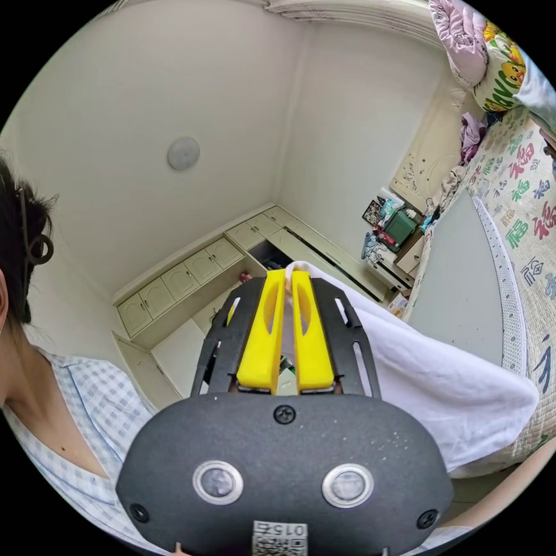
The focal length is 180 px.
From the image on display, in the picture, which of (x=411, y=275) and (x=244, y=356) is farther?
(x=411, y=275)

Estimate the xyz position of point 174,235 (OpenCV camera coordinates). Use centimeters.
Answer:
(-156.1, -63.4, 244.5)

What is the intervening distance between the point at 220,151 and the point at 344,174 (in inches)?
70.73

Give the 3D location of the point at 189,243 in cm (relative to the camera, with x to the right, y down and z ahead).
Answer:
(-149.3, -58.2, 281.8)

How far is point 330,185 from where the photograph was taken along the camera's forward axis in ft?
8.645

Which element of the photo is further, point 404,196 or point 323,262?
point 323,262

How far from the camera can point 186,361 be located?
2.692m

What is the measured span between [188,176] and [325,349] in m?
2.575

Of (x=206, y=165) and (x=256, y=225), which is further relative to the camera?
(x=256, y=225)

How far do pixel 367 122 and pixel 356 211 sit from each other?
52.84 inches

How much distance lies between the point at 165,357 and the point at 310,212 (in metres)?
3.721

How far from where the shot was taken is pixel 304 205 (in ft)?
10.713

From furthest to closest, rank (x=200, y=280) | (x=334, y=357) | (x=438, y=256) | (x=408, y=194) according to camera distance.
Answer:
(x=200, y=280)
(x=408, y=194)
(x=438, y=256)
(x=334, y=357)

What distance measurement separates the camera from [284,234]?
3270mm

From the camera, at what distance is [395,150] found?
5.265 feet

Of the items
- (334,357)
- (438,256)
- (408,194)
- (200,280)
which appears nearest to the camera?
(334,357)

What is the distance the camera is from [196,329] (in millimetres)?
2980

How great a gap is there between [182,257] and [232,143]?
6.224 feet

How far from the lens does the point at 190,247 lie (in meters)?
2.829

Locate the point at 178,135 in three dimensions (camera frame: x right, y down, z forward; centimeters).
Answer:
(-110.3, -153.2, 144.9)

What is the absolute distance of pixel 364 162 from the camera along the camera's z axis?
2016 millimetres

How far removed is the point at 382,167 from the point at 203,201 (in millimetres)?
2562

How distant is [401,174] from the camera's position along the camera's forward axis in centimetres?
170.2
